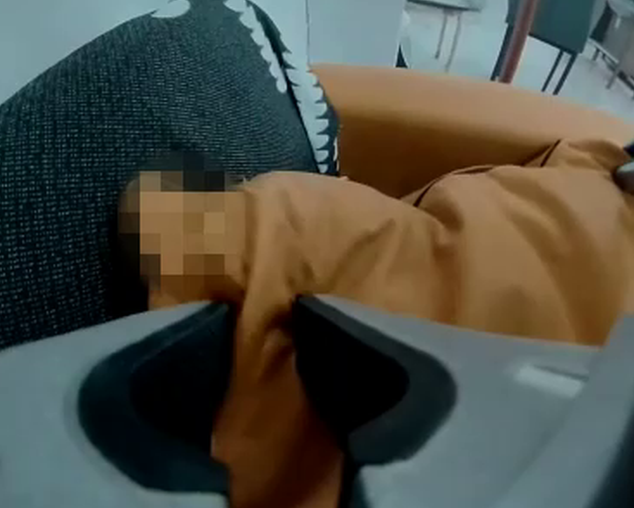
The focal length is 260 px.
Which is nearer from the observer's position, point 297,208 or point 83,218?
point 83,218

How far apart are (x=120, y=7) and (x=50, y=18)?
55 millimetres

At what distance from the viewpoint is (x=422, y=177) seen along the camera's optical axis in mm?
324

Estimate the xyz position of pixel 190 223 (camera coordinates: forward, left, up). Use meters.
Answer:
(0.106, 0.055, 0.011)

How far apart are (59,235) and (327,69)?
31.2cm

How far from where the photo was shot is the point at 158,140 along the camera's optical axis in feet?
0.34

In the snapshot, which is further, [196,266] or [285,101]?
[285,101]

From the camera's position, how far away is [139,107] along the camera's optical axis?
9.3cm

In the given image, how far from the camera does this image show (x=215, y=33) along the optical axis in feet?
0.42

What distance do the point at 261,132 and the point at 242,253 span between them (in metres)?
0.11

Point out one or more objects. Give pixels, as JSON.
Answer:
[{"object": "orange fabric", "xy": [524, 241]}]

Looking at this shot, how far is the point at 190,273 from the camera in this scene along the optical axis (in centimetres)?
10.8

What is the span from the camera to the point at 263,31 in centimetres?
17.8

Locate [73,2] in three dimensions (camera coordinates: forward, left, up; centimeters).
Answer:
(5.9, 13.3, 13.1)

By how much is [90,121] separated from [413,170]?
0.33 m

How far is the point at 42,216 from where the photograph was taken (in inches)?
2.59

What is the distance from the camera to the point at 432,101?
0.26m

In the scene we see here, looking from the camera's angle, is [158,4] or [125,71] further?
[158,4]
